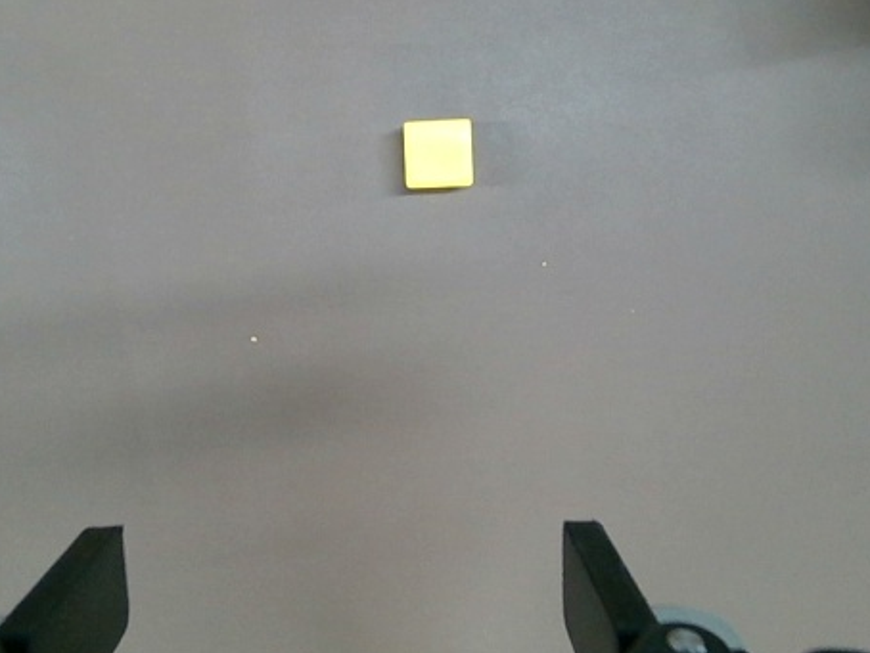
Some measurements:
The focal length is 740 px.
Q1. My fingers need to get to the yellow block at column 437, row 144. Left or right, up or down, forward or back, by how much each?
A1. 4.7 centimeters to the right; 10.5 centimeters up; 40.3 centimeters forward.

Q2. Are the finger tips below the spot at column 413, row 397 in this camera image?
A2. Yes.

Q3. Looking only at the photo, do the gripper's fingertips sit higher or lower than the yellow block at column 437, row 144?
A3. Lower.

